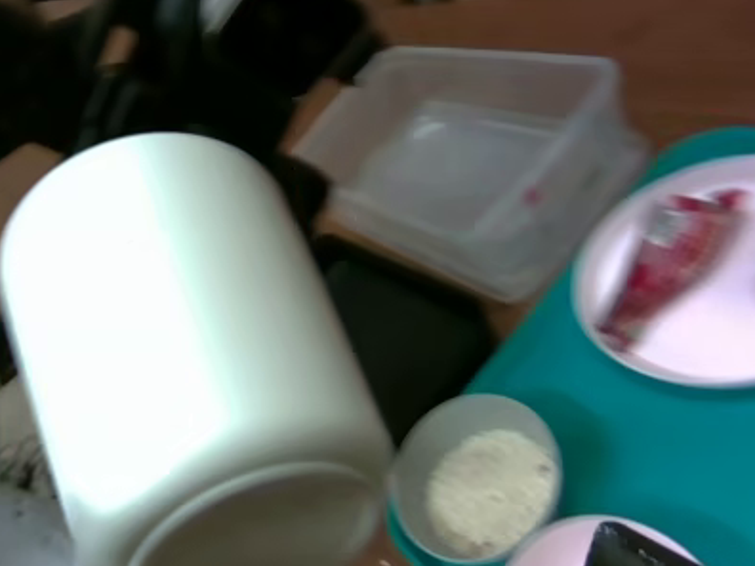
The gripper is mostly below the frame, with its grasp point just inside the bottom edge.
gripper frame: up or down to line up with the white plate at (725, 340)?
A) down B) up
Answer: A
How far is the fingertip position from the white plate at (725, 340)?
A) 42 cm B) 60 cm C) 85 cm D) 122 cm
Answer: A
